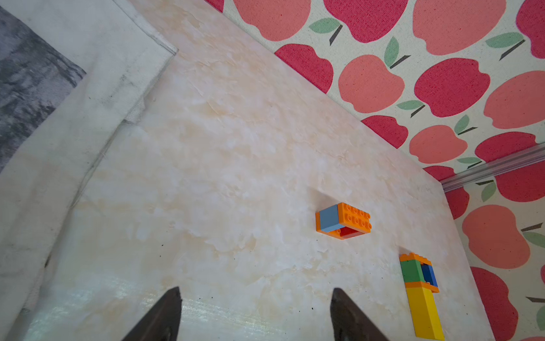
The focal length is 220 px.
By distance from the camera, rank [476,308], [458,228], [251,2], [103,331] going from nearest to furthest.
1. [103,331]
2. [251,2]
3. [476,308]
4. [458,228]

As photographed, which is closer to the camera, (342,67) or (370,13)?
(370,13)

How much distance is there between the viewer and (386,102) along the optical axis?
2.117 ft

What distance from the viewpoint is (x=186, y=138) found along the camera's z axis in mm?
302

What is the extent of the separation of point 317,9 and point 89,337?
59.8 cm

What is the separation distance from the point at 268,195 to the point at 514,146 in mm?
866

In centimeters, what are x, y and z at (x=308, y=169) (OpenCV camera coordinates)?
(6.9, -0.2, 43.6)

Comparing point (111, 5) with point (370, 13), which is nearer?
point (111, 5)

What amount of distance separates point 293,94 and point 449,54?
0.38 metres

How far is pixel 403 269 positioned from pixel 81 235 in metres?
0.55

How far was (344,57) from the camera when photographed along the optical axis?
1.805ft

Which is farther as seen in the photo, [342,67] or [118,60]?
[342,67]

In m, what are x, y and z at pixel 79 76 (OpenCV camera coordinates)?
(-0.194, -0.088, 0.205)

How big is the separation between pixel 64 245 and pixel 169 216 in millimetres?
94

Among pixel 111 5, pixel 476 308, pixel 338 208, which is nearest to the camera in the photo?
pixel 111 5

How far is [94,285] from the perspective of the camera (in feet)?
0.60

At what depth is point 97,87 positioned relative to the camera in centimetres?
21.9

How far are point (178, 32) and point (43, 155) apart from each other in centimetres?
29.3

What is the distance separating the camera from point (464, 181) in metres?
0.84

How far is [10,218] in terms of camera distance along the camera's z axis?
151mm

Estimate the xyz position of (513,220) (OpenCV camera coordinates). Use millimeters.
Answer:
(726, 143, 719)

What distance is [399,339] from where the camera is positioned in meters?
0.39

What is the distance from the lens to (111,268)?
7.74 inches
